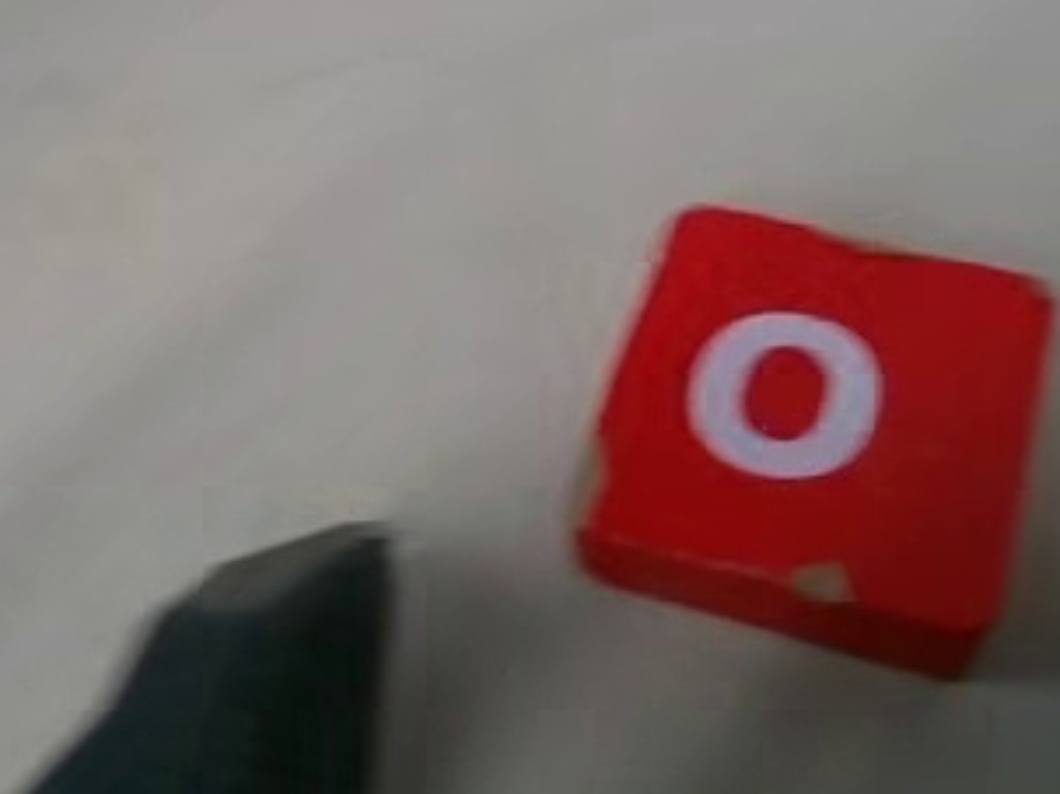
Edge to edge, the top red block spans 1.2 inches.
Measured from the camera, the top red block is 4.1 inches away.
